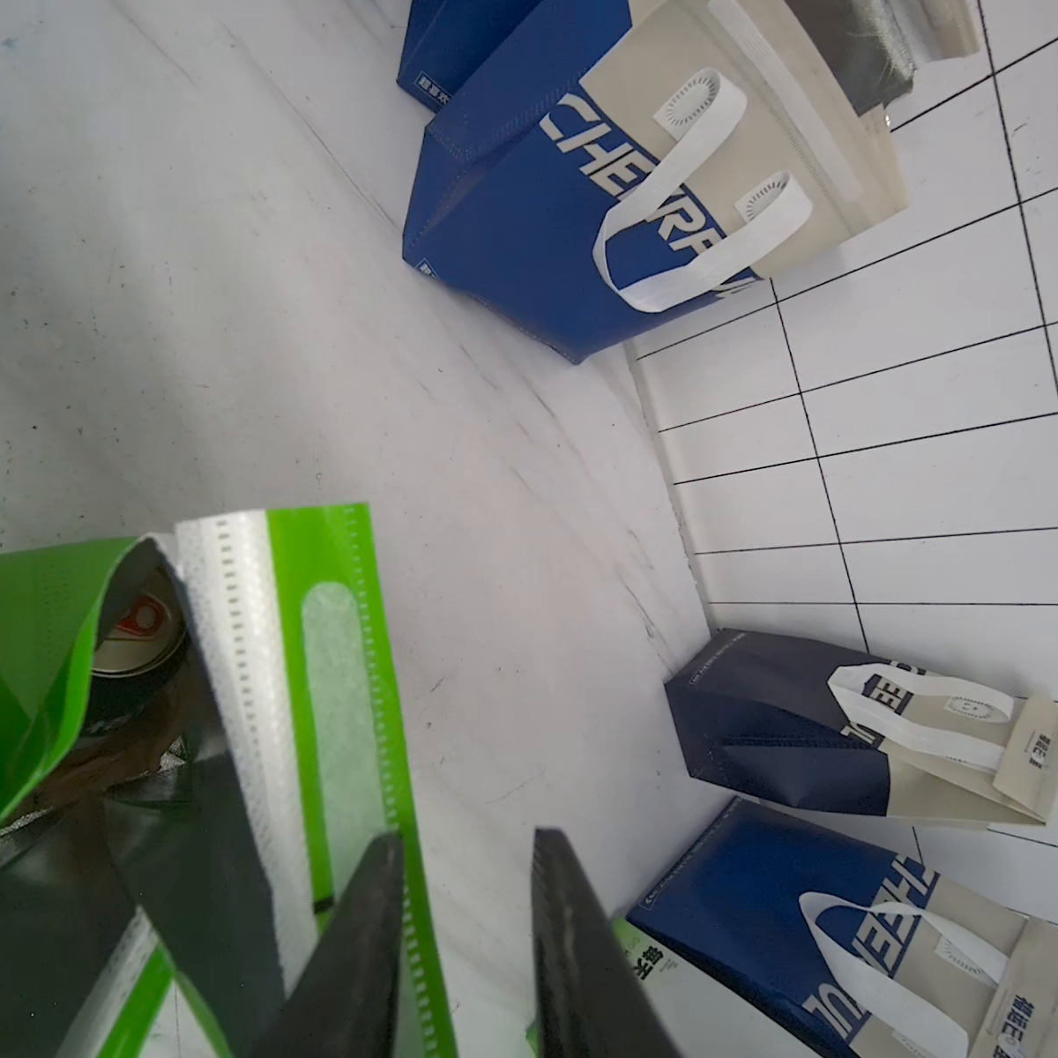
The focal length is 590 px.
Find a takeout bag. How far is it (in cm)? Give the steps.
Pixel: (653, 156)
Edge pixels: (404, 250), (824, 63)
Span in the image = sqrt((824 - 404)^2 + (250 - 63)^2) = 460 px
Physical span: about 26.9 cm
Depth = focal length * physical span / span in the image = 590 * 26.9 / 460 = 34.5 cm
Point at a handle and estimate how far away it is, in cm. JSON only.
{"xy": [659, 292], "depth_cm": 41.2}
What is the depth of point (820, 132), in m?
0.316
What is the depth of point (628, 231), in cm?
37.8
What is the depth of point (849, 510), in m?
0.535
